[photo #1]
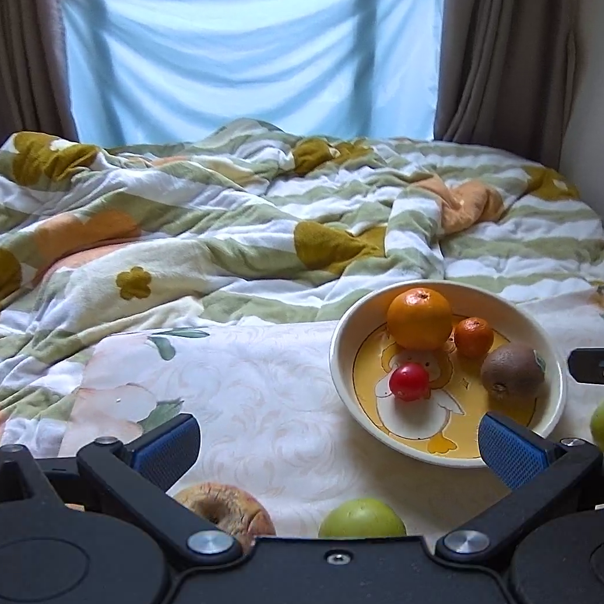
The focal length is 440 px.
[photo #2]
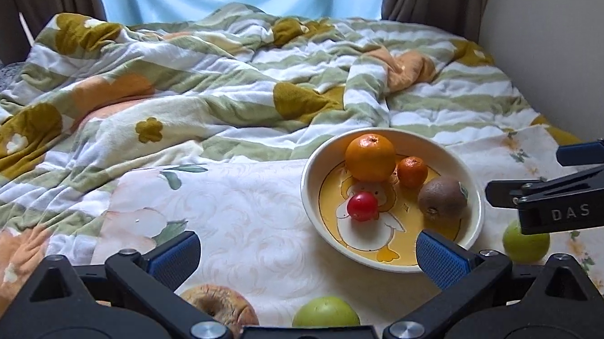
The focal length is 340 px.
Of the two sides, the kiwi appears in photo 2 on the right.
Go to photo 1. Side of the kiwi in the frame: right.
